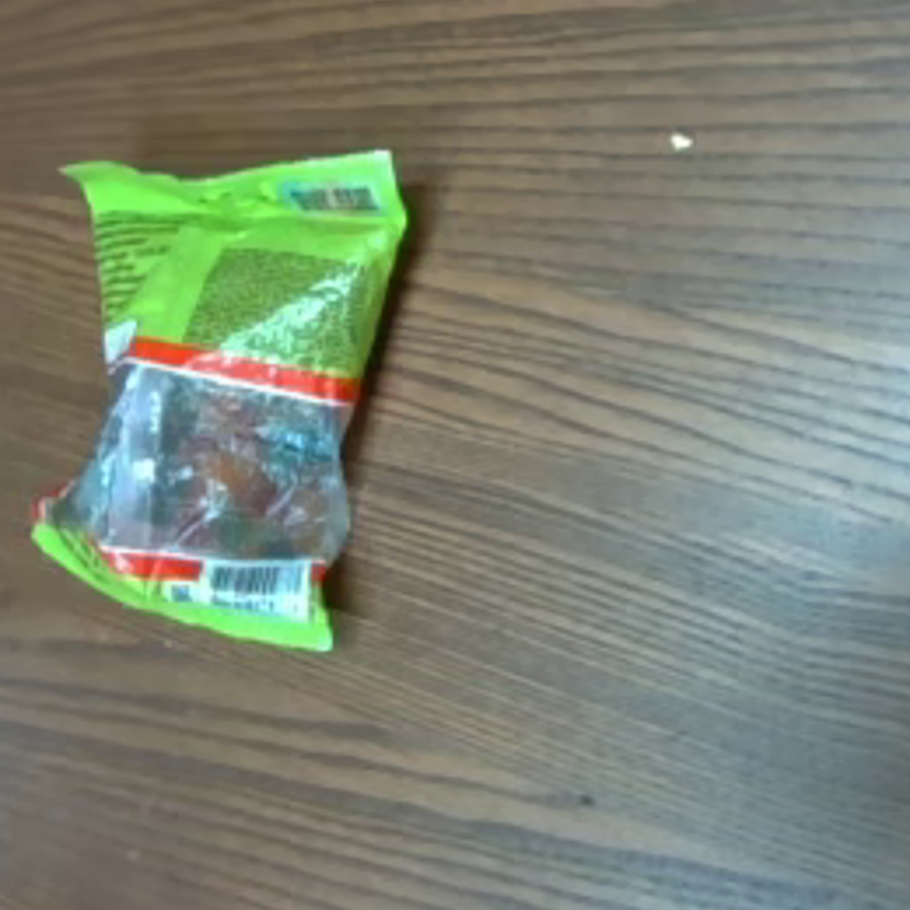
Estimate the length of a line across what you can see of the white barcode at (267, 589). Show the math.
Actual span ≈ 3.9 cm
Opposite edges: (204, 589), (309, 589)
Span in the image = 309 - 204 = 105 px
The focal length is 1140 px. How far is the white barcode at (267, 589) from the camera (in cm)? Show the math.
Depth = focal length * actual span / span in the image = 1140 * 3.9 / 105 = 42.3 cm
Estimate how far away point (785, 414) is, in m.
0.353
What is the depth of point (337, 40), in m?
0.431
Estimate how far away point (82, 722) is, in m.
0.454
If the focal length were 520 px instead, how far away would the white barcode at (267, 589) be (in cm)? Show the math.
Depth = focal length * actual span / span in the image = 520 * 3.9 / 105 = 19.3 cm
